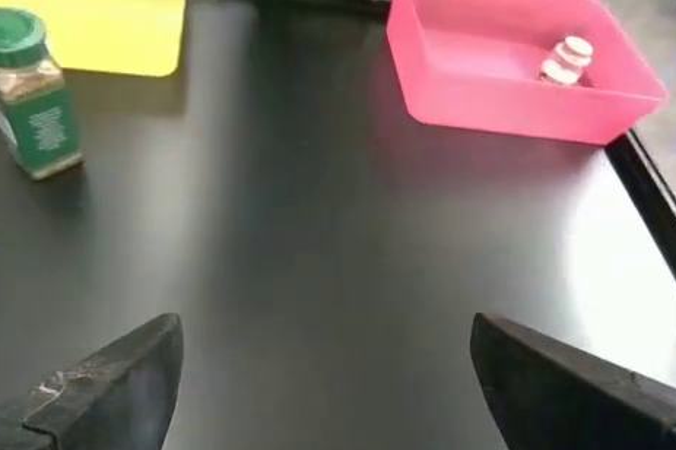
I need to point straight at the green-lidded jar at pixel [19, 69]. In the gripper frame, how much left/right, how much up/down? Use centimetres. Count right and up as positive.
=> [-17.8, 6.2]
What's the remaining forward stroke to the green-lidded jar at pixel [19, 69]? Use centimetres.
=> 21.3
